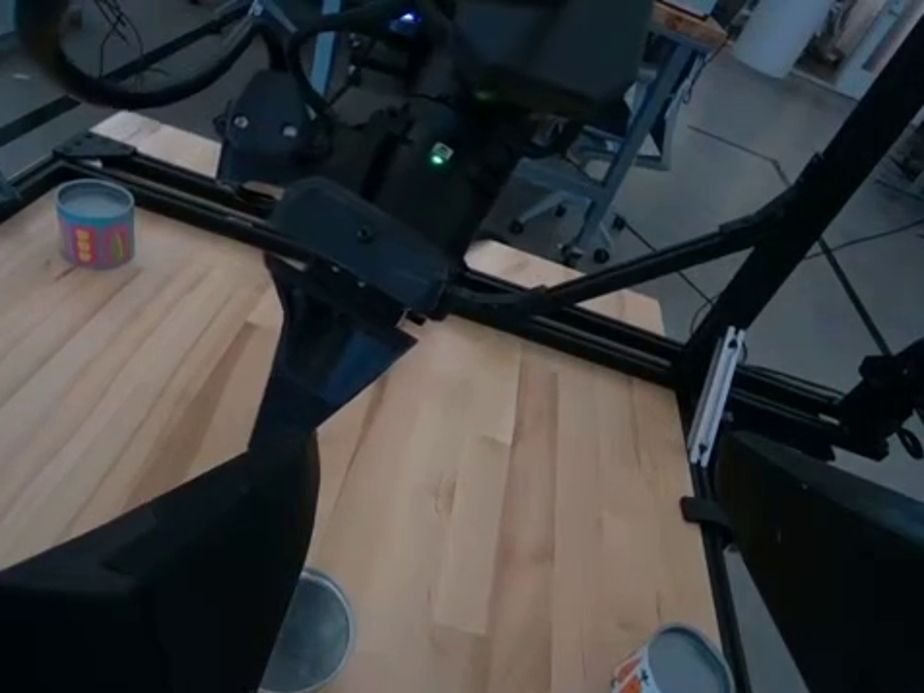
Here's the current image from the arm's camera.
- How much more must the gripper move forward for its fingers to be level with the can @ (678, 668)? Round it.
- around 0.23 m
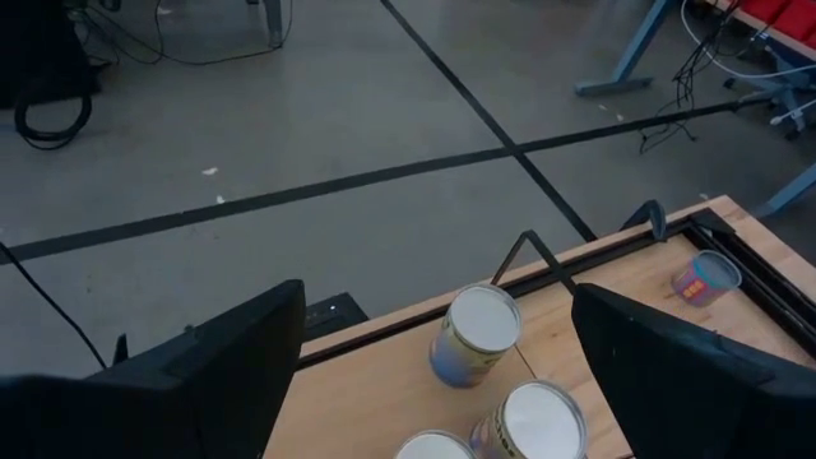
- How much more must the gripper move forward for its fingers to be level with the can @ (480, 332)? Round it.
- around 0.22 m
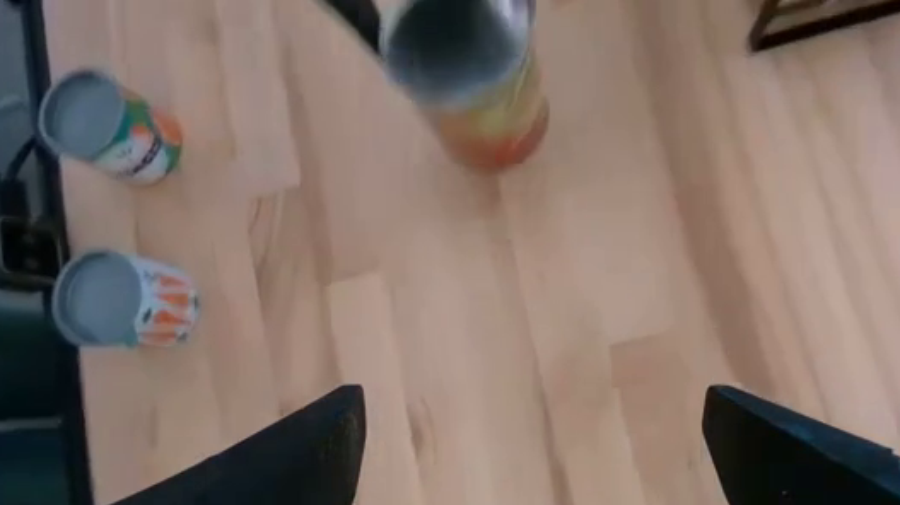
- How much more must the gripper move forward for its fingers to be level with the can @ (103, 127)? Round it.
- around 0.29 m
